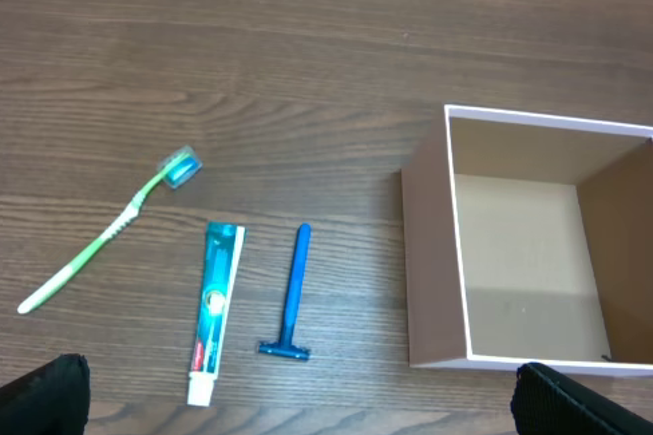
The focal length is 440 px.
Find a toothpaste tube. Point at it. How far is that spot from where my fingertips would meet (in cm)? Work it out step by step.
Where the fingertips would meet: pixel (299, 377), depth ≈ 9.5 cm
Toothpaste tube: pixel (226, 234), depth ≈ 37.1 cm
Forward = object depth - fingertip depth = 37.1 - 9.5 = 27.6 cm
Right of the fingertips ≈ -6.5 cm
Down from the fingertips ≈ -2.4 cm
Straight-line distance = sqrt(forward^2 + right^2 + down^2) = sqrt(27.6^2 + (-6.5)^2 + (-2.4)^2) = 28.5 cm
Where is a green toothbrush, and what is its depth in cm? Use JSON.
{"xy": [182, 163], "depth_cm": 38.5}
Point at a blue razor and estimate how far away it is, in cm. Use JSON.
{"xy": [280, 348], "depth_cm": 34.1}
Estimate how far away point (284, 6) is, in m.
0.483
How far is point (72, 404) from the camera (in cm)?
8.8
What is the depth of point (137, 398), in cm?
32.5
